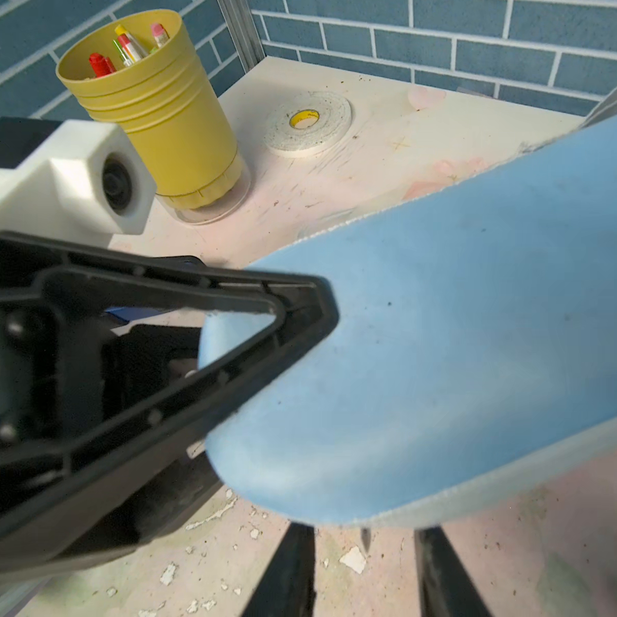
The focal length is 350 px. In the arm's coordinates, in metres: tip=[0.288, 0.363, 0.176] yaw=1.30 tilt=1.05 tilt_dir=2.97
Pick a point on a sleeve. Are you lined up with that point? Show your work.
Sleeve: at (525, 320)
Spot straight below the gripper: (357, 517)
Offset right in the picture ≈ 0.048 m
Offset up in the picture ≈ 0.040 m
Picture right, in the arm's axes = (cos(yaw), sin(yaw)) = (cos(1.30), sin(1.30)) = (0.267, 0.964)
Picture up, in the arm's axes = (-sin(yaw), cos(yaw)) = (-0.964, 0.267)
Move = offset right × picture right + offset up × picture up = 0.048 × (0.267, 0.964) + 0.040 × (-0.964, 0.267) = (-0.026, 0.057) m
New position = tip + move = (0.288, 0.363) + (-0.026, 0.057) = (0.262, 0.420) m
Length of the move = √((-0.026)² + 0.057²) = 0.063 m
Lined up (within 0.02 m)? 0.063 ≥ 0.02, so no
